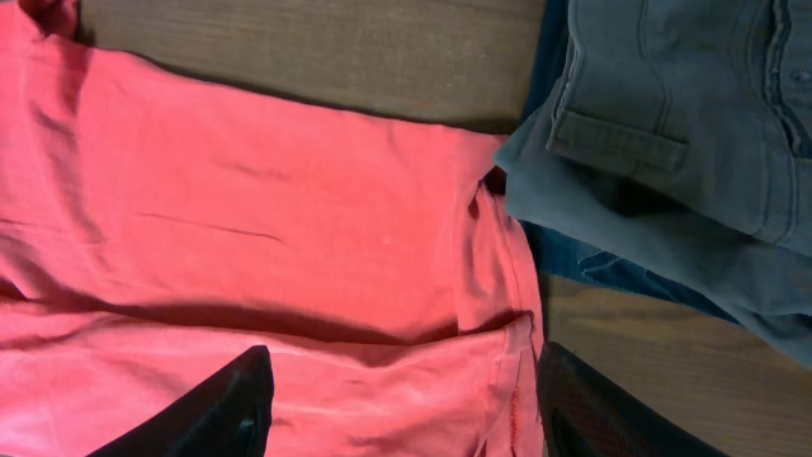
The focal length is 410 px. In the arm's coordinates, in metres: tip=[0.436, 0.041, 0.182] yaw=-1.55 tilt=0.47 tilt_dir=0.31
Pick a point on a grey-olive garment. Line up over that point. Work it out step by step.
Grey-olive garment: pixel (751, 274)
Going straight down, the gripper lands at: (442, 282)
Offset right in the picture ≈ 0.133 m
Offset up in the picture ≈ 0.017 m
Picture right, in the arm's axes = (cos(yaw), sin(yaw)) = (cos(-1.55), sin(-1.55)) = (0.021, -1.000)
Picture up, in the arm's axes = (-sin(yaw), cos(yaw)) = (1.000, 0.021)
Move = offset right × picture right + offset up × picture up = 0.133 × (0.021, -1.000) + 0.017 × (1.000, 0.021) = (0.020, -0.133) m
Goal = tip + move = (0.436, 0.041) + (0.020, -0.133) = (0.456, -0.092) m
Length of the move = √(0.020² + (-0.133)²) = 0.134 m
Lined up already (within 0.02 m)? 0.134 ≥ 0.02, so no
